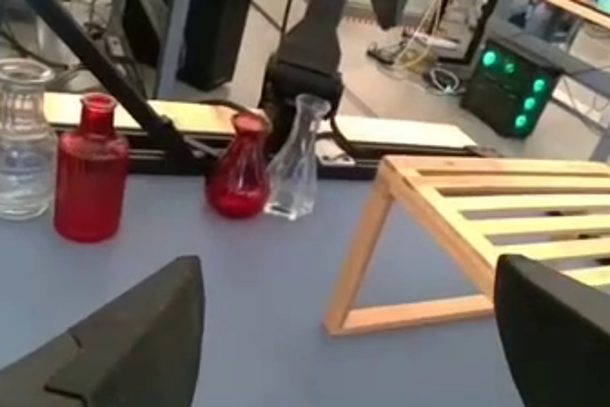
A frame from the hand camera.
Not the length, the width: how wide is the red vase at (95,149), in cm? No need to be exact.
6 cm wide.
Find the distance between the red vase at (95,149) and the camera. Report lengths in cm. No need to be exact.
It's roughly 49 cm from the lens.
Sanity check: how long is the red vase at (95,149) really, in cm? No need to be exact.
Somewhere around 13 cm.
